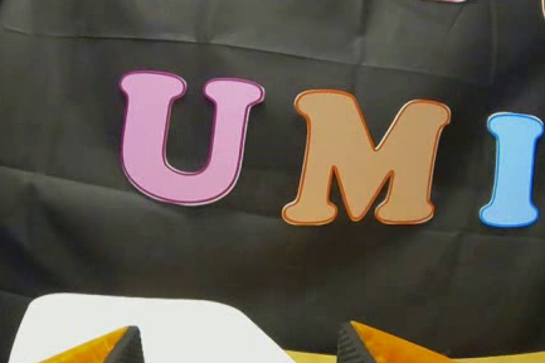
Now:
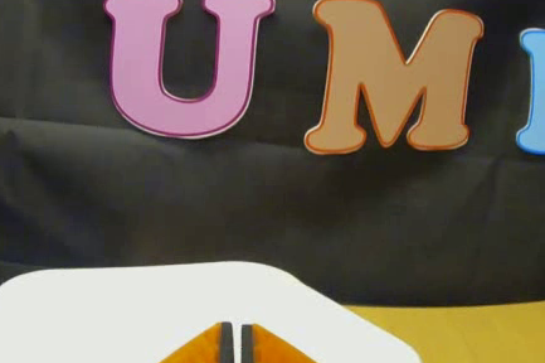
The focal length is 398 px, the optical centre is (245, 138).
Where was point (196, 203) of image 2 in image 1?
[187, 259]
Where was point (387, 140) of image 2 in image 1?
[356, 215]
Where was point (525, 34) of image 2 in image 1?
[493, 118]
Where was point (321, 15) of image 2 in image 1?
[302, 107]
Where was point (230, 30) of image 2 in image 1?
[225, 116]
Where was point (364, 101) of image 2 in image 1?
[336, 181]
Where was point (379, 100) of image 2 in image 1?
[350, 181]
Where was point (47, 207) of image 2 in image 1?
[56, 252]
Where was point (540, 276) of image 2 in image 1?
[502, 336]
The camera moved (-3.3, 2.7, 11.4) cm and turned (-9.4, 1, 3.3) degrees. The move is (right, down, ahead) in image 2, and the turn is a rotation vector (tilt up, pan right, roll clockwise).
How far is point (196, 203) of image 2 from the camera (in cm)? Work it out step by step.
In image 1: (187, 259)
Lens distortion: too large to triangulate
Estimated depth ≈ 67.8 cm
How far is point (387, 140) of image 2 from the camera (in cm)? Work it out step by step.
In image 1: (356, 215)
Lens distortion: too large to triangulate
Estimated depth ≈ 65.8 cm
